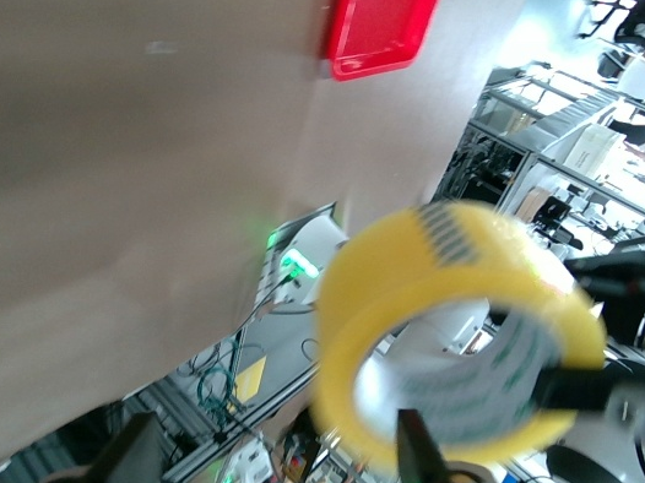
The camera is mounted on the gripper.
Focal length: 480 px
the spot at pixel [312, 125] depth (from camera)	83.9 cm
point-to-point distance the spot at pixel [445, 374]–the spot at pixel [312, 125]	58.9 cm
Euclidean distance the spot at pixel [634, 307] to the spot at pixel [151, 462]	36.1 cm
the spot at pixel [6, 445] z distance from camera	68.6 cm
